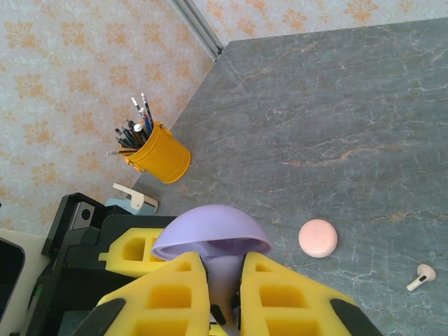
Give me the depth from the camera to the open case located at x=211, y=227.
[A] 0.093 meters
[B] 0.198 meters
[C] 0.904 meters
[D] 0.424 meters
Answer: [A] 0.093 meters
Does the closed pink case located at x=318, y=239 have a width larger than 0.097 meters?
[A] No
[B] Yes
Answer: [A] No
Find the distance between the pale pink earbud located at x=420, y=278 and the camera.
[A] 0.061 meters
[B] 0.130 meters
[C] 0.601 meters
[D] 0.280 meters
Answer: [D] 0.280 meters
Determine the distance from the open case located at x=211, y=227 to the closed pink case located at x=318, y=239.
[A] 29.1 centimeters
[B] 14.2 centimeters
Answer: [A] 29.1 centimeters
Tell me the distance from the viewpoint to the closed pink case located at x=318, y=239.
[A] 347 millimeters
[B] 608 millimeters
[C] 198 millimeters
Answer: [A] 347 millimeters
